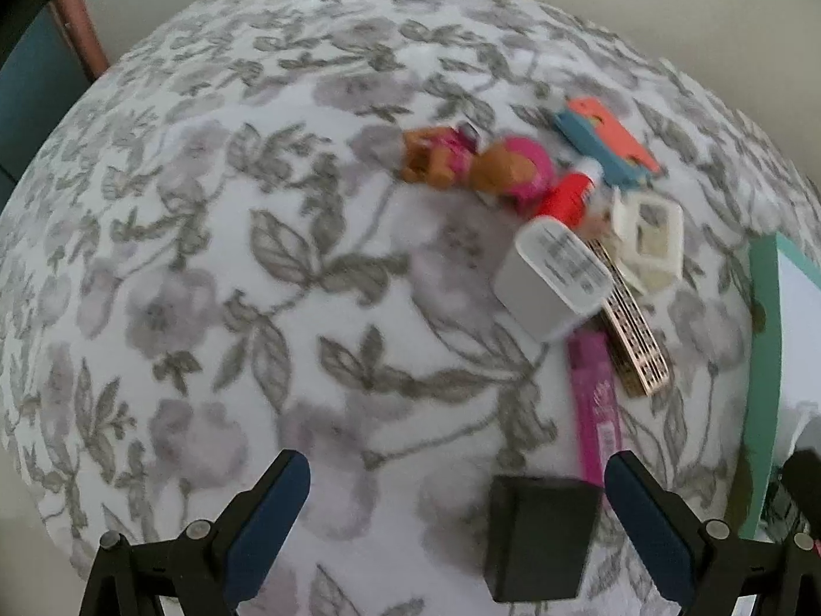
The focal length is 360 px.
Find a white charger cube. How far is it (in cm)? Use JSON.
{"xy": [549, 281], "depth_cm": 12.9}
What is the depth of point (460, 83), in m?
0.197
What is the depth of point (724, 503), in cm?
15.4
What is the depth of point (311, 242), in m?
0.167
